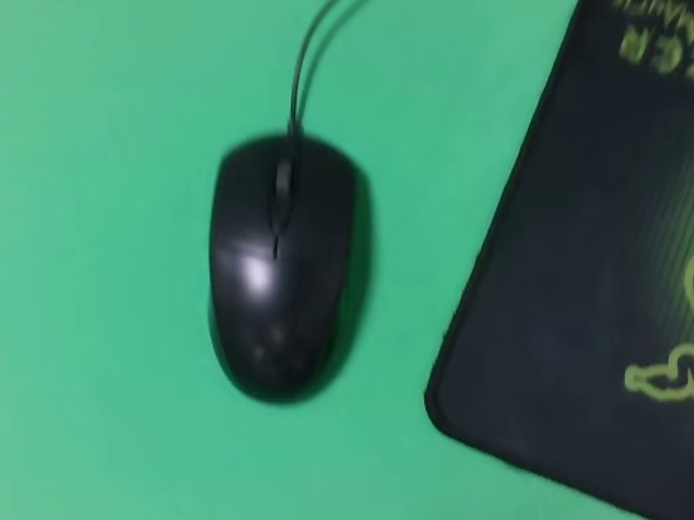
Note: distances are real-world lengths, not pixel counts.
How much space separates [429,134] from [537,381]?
0.114 meters

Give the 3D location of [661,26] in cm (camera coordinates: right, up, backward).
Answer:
(13.5, 10.1, -40.3)

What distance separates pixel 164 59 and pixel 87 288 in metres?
0.108

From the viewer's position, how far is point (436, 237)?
1.278ft

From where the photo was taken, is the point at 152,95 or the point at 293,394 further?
the point at 152,95

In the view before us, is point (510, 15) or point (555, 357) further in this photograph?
point (510, 15)

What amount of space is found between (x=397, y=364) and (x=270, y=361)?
0.194 ft

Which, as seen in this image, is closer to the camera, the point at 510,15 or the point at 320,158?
the point at 320,158

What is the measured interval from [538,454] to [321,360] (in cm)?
9.6

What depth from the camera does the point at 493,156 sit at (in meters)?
0.395

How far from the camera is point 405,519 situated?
0.371m

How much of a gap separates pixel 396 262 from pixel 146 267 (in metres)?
0.108

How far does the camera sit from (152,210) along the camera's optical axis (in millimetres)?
393

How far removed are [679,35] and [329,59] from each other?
0.494ft

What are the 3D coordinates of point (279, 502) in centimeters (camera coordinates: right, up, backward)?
(-2.8, -9.9, -37.2)

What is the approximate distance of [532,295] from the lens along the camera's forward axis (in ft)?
1.255

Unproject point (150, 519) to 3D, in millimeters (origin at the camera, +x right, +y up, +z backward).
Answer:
(-81, -106, -371)

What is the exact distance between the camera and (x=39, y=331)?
1.260ft

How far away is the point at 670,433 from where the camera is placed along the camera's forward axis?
0.373 meters

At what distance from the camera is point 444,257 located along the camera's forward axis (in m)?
0.388

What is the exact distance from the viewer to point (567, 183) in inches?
15.39
